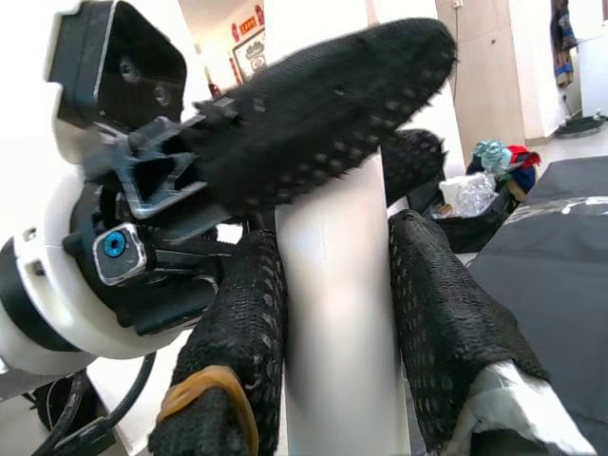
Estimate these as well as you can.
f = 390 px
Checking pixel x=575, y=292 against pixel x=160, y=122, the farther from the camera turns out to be pixel x=575, y=292.
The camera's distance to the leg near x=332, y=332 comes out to 7.6 centimetres.
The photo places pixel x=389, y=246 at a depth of 8.7 centimetres.
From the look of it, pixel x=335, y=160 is 7.1 centimetres from the camera.
